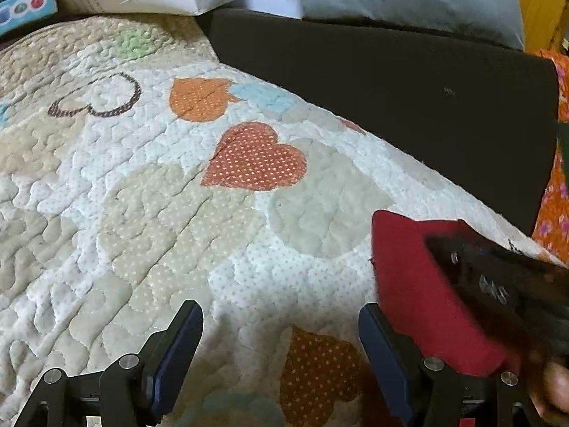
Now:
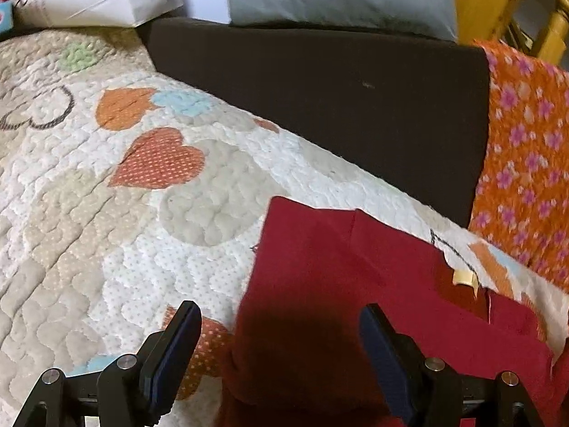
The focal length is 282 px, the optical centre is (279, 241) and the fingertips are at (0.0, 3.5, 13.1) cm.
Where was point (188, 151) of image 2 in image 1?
[286, 149]
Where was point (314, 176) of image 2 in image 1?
[411, 183]
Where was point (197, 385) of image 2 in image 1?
[331, 413]
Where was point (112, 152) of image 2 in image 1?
[200, 146]
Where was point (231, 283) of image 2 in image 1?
[356, 299]
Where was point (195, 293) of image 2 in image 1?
[321, 311]
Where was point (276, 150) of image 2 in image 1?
[371, 153]
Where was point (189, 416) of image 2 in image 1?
out of view
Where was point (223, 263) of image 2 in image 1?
[346, 276]
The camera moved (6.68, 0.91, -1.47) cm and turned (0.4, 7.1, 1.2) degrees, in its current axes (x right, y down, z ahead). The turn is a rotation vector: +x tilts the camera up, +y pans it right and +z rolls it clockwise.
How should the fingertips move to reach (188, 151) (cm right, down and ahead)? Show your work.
Same point in image 1: (286, 149)
Lens distortion: too large to triangulate
Estimated depth ~ 27.0 cm
Right of the camera ~ -9.4 cm
Down from the camera ~ -9.3 cm
Offset = (right, down, depth) - fingertips = (-9.4, -9.3, 27.0) - (0.0, 3.5, 13.1) = (-9.4, -12.8, 13.9) cm
Would the fingertips close on that exact spot? no
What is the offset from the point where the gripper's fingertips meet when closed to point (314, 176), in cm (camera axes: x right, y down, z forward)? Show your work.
Same point in image 1: (411, 183)
Lens distortion: too large to triangulate
Estimated depth ~ 31.2 cm
Right of the camera ~ 4.0 cm
Down from the camera ~ -7.3 cm
Offset = (right, down, depth) - fingertips = (4.0, -7.3, 31.2) - (0.0, 3.5, 13.1) = (4.0, -10.8, 18.1) cm
Would the fingertips close on that exact spot? no
